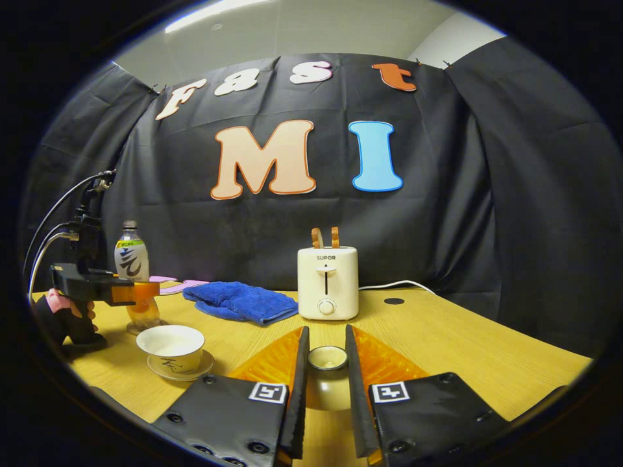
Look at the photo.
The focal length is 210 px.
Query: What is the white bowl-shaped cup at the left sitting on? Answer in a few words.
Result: a small saucer
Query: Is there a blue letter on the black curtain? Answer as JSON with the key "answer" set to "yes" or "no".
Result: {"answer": "yes"}
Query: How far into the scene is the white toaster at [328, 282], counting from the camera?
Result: roughly 418 mm
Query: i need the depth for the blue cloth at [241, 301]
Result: roughly 462 mm
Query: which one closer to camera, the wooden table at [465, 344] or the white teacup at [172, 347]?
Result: the white teacup
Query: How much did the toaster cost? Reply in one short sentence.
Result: The photo can't tell me what the toaster cost.
